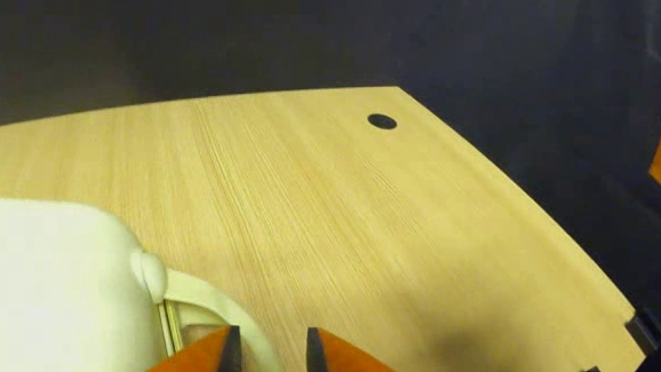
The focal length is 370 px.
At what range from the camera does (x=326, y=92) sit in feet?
2.42

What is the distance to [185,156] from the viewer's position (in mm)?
506

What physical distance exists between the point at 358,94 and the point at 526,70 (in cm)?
42.8

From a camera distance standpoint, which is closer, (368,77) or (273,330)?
(273,330)

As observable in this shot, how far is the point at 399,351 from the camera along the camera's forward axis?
0.33 m

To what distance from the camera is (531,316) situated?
38.0 cm

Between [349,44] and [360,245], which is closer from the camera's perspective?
[360,245]

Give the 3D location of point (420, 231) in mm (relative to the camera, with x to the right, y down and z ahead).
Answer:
(120, 68, 471)

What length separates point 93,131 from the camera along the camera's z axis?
51.2cm

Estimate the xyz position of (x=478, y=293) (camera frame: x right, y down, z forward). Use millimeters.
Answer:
(182, 146, 400)

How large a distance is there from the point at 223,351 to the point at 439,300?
321mm

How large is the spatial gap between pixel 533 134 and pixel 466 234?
0.52 m

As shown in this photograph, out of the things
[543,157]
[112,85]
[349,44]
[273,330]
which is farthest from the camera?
[543,157]

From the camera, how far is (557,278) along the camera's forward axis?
435mm

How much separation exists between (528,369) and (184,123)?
2.115 ft

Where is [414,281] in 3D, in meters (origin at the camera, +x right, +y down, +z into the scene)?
(0.100, 0.124, 0.405)

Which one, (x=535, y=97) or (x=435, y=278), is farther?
(x=535, y=97)

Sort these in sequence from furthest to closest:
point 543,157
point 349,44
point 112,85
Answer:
point 543,157 > point 349,44 > point 112,85

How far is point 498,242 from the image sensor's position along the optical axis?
0.47m

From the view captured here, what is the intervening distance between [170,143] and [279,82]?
10.50 inches

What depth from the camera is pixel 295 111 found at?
0.65 m

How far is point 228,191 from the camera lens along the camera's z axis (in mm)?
460

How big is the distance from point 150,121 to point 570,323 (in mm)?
734
